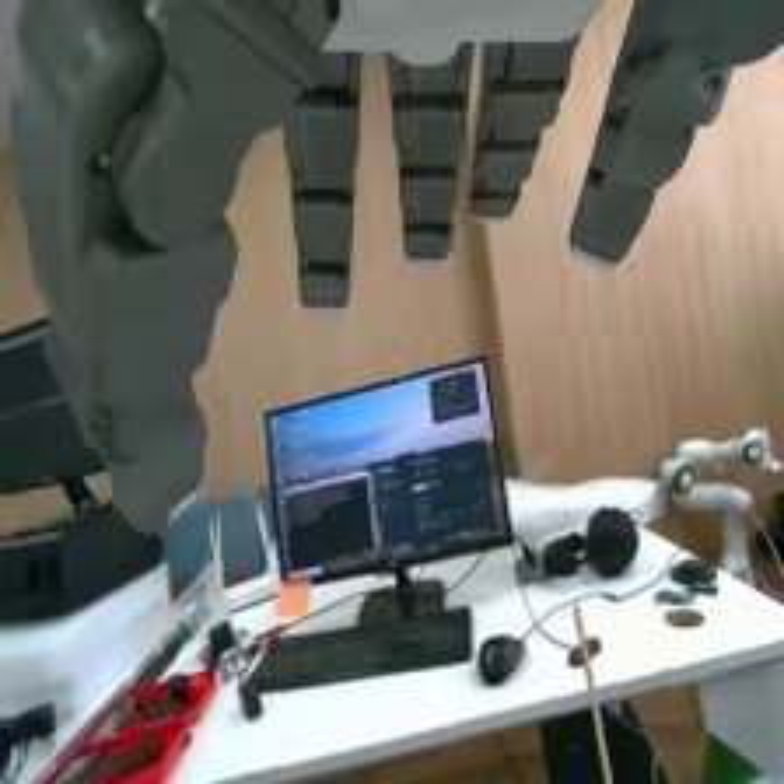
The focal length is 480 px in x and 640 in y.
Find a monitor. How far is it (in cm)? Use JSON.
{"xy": [397, 474], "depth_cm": 108.2}
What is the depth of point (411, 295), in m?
2.702
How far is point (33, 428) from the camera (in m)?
1.200
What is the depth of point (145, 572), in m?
1.224
